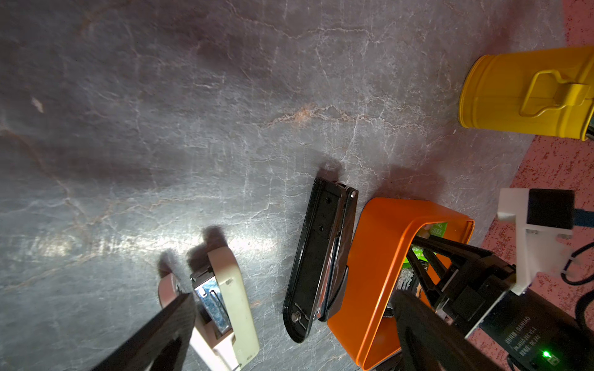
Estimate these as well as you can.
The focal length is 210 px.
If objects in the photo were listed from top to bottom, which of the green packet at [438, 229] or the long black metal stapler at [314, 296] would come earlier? The green packet
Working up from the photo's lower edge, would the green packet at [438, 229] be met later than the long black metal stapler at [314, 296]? Yes
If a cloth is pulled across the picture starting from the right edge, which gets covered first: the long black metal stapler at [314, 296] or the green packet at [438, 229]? The green packet
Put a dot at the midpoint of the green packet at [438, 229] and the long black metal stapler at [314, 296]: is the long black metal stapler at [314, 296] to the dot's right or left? Left
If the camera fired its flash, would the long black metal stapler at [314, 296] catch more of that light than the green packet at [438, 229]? Yes
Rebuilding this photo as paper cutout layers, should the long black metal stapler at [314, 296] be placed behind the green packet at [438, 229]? No
